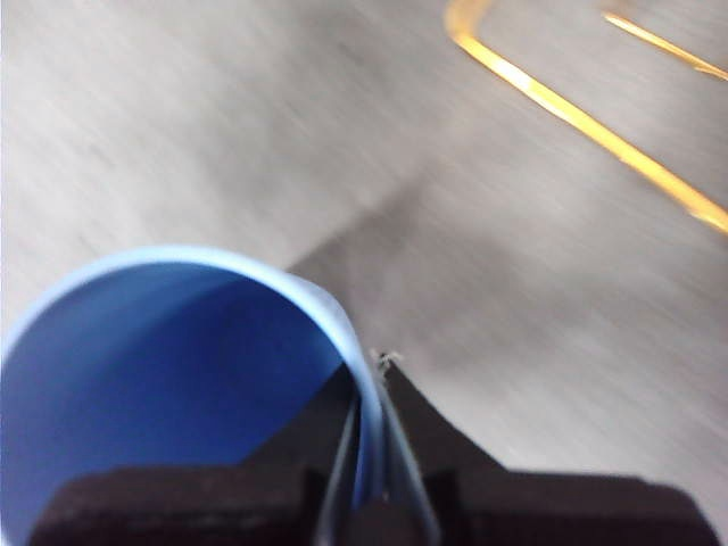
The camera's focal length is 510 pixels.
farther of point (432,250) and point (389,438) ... point (432,250)
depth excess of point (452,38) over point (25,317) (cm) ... 9.3
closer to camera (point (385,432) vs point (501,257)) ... point (385,432)
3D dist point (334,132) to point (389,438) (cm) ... 15.0
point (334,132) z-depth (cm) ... 21.6
